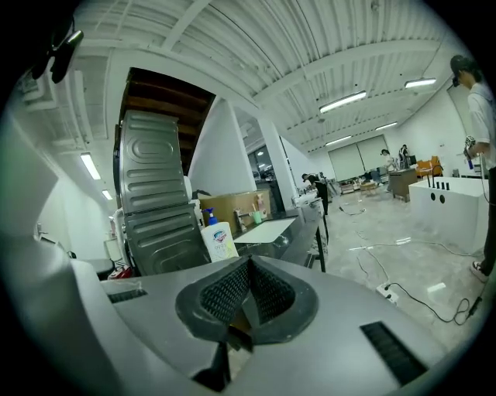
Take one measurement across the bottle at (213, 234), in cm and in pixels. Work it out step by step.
Actual size ≈ 9.1 cm
Opposite edges: (202, 238), (230, 230)
Apparent size = √((230 − 202)² + (238 − 230)²) = 29 px
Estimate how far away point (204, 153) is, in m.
1.920
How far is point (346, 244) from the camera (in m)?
1.531
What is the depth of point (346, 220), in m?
2.324
